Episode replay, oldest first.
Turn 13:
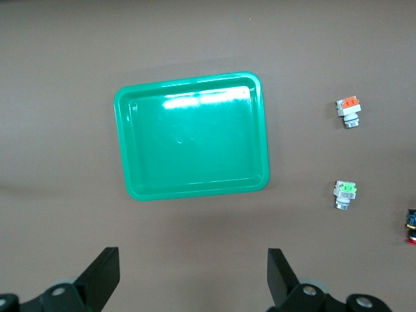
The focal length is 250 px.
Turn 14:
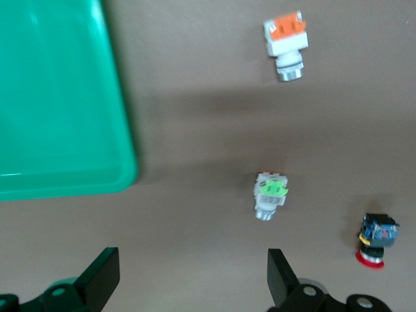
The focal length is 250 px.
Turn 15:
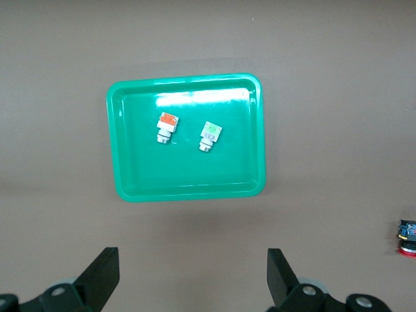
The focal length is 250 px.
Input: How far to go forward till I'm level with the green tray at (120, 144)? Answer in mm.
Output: 397 mm
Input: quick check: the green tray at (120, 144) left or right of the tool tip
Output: left
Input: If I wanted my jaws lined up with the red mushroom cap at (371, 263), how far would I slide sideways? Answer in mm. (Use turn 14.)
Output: right: 249 mm
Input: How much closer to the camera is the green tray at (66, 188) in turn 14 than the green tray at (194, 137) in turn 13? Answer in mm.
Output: 264 mm
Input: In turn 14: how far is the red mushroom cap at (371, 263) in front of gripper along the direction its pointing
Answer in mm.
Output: 196 mm
